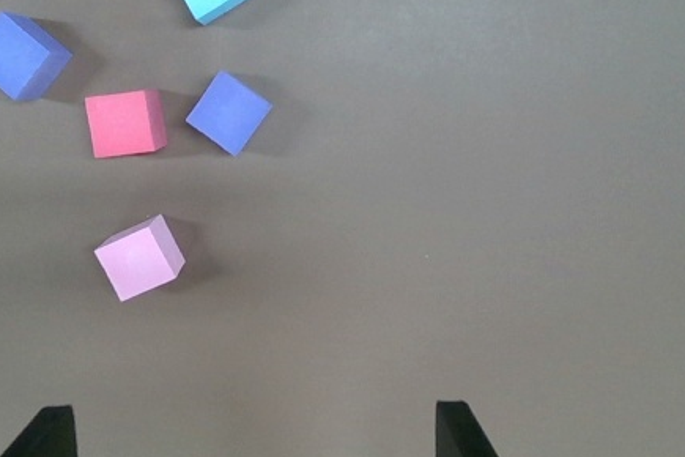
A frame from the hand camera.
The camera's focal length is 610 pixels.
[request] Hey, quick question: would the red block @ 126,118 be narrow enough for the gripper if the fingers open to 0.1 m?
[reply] yes
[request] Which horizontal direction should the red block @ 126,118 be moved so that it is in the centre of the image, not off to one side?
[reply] right
